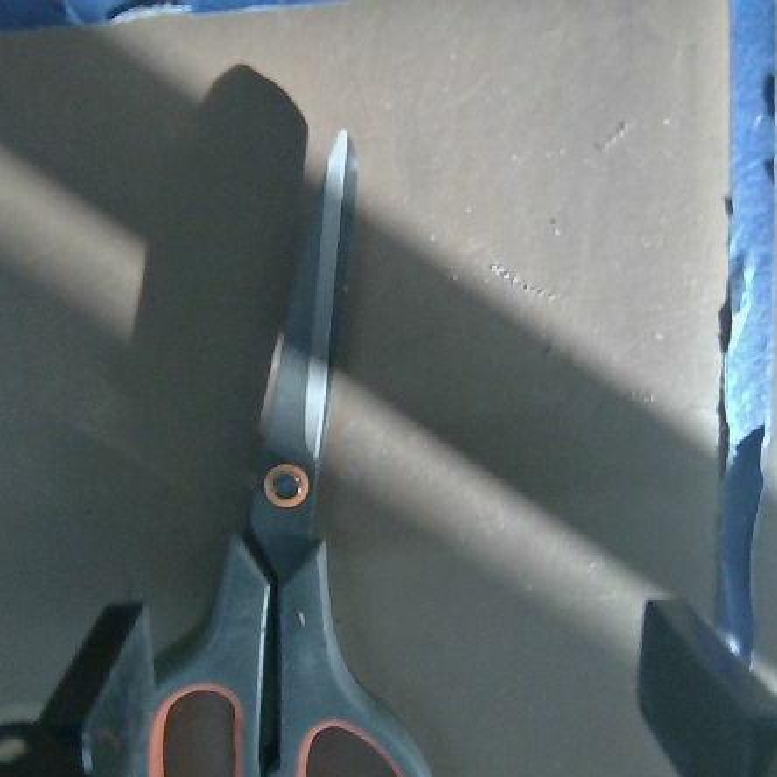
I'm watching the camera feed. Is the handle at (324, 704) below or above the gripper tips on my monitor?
Below

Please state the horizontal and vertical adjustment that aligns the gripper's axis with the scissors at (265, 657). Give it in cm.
Left 2.9 centimeters, down 2.6 centimeters

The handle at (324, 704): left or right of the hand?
Left

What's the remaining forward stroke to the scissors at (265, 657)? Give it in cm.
3.1 centimeters

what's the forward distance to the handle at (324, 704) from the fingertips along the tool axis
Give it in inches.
1.2 inches

